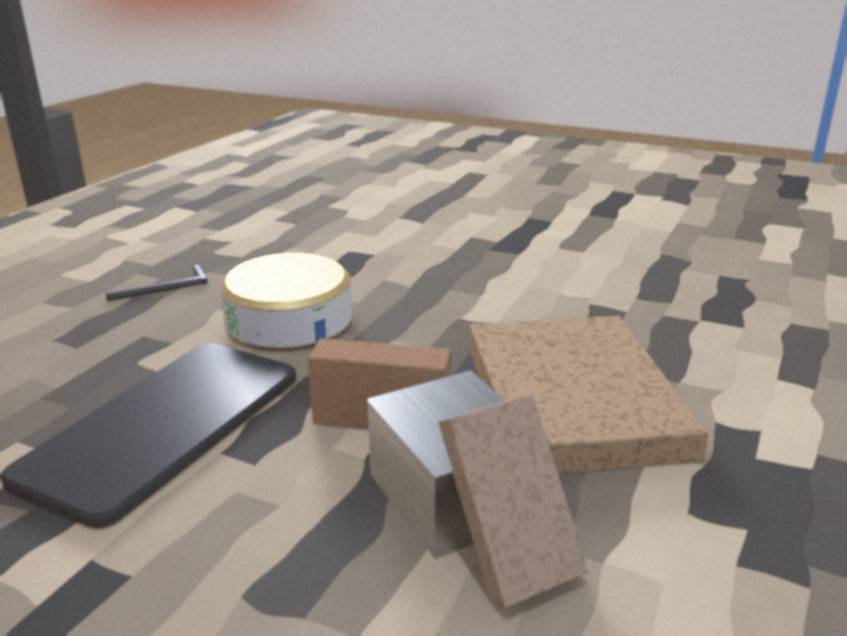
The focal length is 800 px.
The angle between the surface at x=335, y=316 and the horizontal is 90 degrees.
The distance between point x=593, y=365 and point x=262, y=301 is 204 mm.
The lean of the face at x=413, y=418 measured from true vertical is 90 degrees.
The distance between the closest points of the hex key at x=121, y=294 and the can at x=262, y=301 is 53 mm.
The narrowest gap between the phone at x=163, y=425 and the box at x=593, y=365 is 108 mm.
